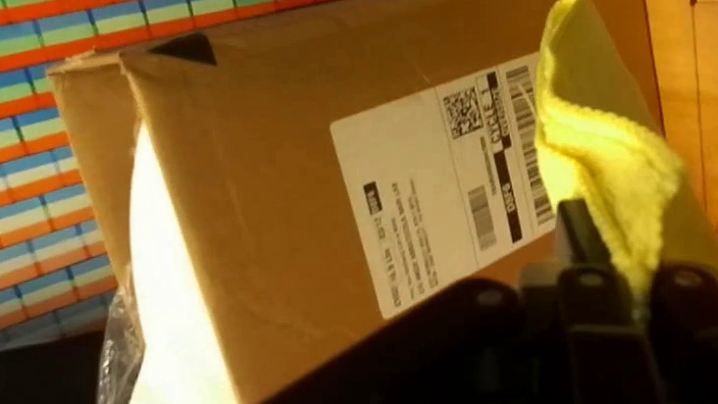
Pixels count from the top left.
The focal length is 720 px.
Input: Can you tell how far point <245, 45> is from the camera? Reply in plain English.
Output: Along the camera's viewing axis, point <245, 45> is 0.315 metres out.
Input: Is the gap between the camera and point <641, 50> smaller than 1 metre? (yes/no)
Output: yes
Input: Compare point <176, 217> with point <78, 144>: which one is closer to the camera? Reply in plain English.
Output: Between point <176, 217> and point <78, 144>, the lens is nearest to point <176, 217>.
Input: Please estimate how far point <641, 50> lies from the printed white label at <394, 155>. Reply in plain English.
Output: Point <641, 50> and the printed white label at <394, 155> sit about 0.196 metres from each other.
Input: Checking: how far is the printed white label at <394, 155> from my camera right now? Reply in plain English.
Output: The depth at the printed white label at <394, 155> is 0.350 metres.
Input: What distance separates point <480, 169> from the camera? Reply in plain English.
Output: The camera sees point <480, 169> at a depth of 0.376 metres.
